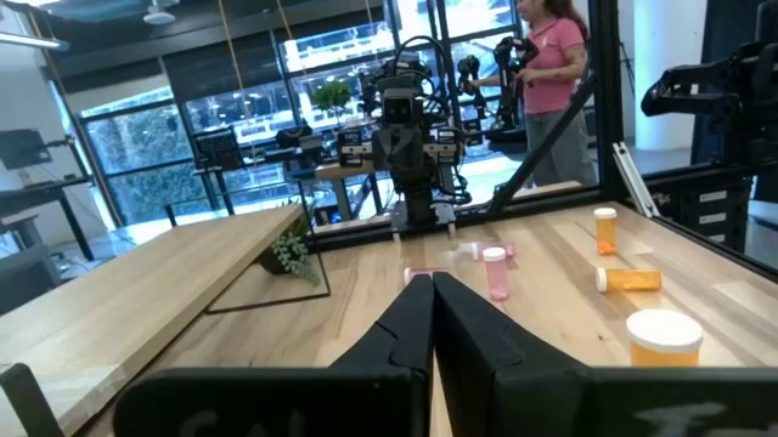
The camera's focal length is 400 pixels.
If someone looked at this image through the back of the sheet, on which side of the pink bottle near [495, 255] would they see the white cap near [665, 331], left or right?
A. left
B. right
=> A
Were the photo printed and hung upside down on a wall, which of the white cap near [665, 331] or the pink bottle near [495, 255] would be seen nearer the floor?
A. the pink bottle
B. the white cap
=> A
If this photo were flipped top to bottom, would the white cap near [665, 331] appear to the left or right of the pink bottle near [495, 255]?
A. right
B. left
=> A
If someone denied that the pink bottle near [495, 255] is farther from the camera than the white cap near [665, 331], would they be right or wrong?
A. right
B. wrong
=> B
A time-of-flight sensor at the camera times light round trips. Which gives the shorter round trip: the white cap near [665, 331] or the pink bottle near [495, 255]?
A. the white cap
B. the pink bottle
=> A
